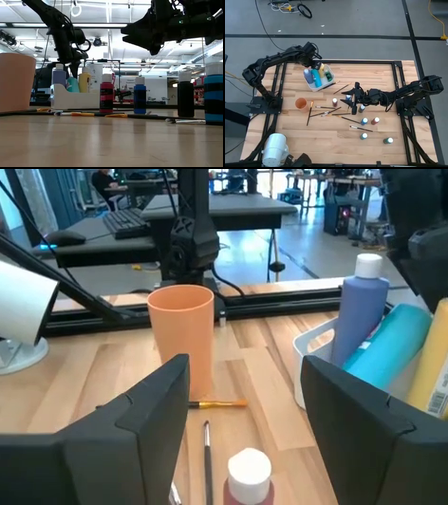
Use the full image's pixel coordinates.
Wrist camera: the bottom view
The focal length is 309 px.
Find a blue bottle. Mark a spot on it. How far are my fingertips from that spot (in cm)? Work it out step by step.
Where the fingertips would meet: pixel (251, 387), depth ≈ 10.9 cm
Blue bottle: pixel (363, 305), depth ≈ 33.7 cm
Forward = object depth − fingertip depth = 33.7 − 10.9 = 22.8 cm
Right of the fingertips ≈ 14.6 cm
Down from the fingertips ≈ -5.0 cm
Straight-line distance = √(forward² + right² + down²) = √(22.8² + 14.6² + (-5.0)²) = 27.5 cm
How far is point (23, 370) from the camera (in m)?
0.463
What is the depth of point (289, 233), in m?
5.056
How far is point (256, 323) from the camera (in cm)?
57.1
